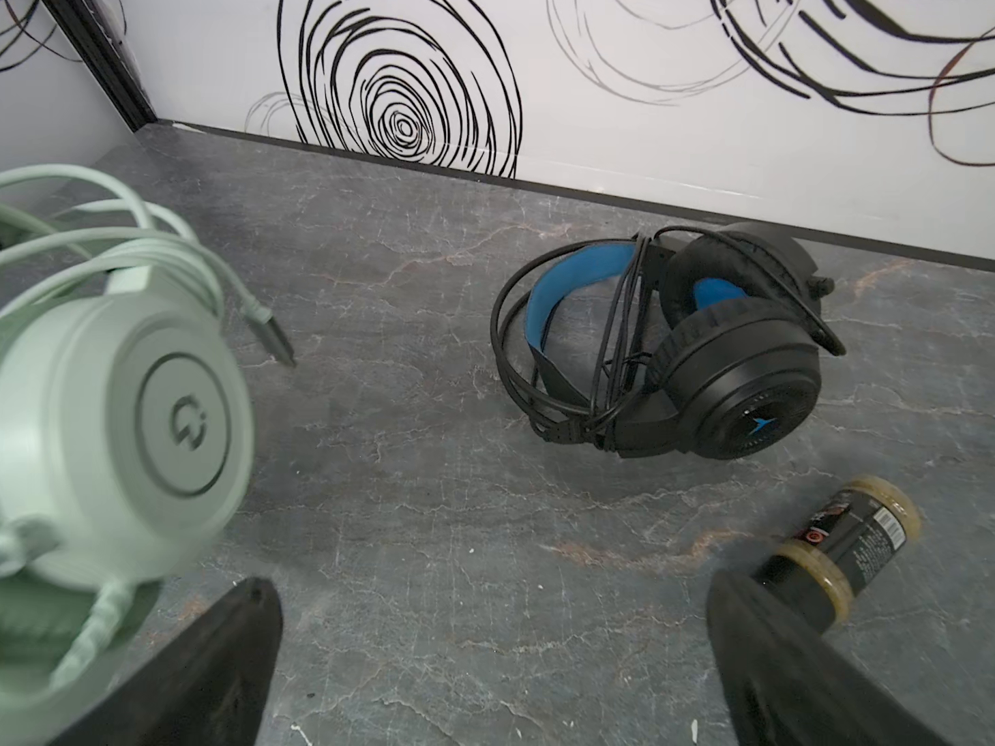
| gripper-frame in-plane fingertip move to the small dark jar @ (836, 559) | 18.4 centimeters to the right / 12.1 centimeters down. |
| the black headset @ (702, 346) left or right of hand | Right. |
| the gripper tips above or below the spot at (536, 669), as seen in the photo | Above. |
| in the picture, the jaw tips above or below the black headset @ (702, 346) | Below. |
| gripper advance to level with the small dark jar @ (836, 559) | 10.2 centimeters. |
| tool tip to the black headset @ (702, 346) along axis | 16.8 centimeters. |
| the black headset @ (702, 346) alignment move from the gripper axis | 12.3 centimeters to the right / 3.6 centimeters down. |
